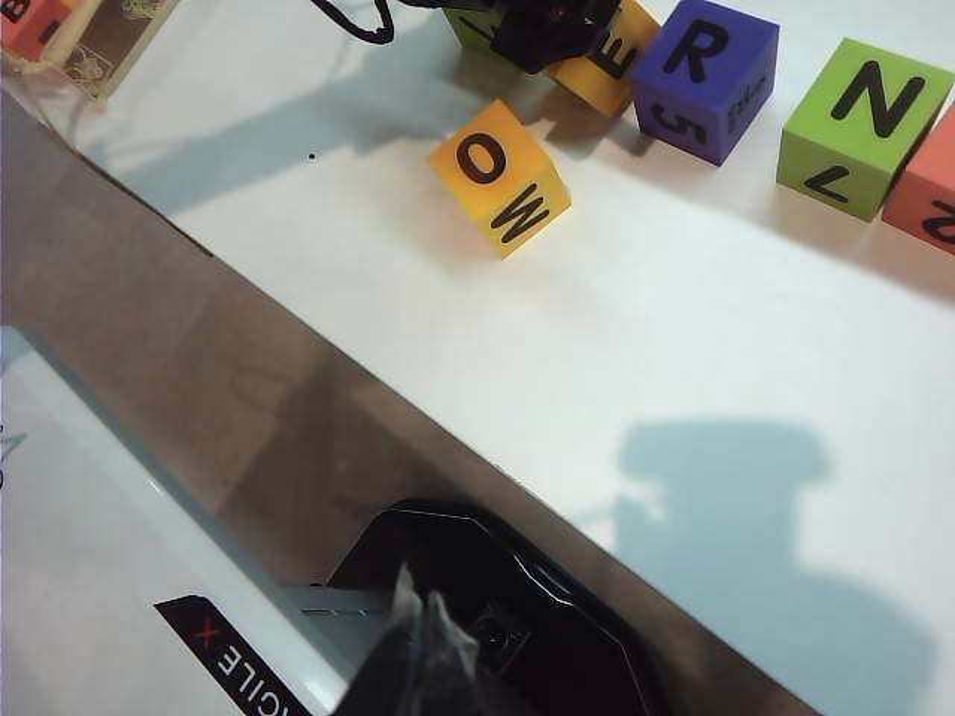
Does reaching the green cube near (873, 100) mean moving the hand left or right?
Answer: Right.
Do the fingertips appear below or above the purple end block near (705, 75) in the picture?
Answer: Below.
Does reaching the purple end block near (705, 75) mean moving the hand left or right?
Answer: Right.
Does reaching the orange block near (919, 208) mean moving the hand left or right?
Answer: Right.
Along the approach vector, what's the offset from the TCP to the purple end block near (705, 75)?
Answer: 11.2 inches.
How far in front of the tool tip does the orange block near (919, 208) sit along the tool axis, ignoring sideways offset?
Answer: 9.1 inches.
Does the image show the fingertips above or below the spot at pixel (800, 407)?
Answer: Below.
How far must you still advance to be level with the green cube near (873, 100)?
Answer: 9.8 inches.
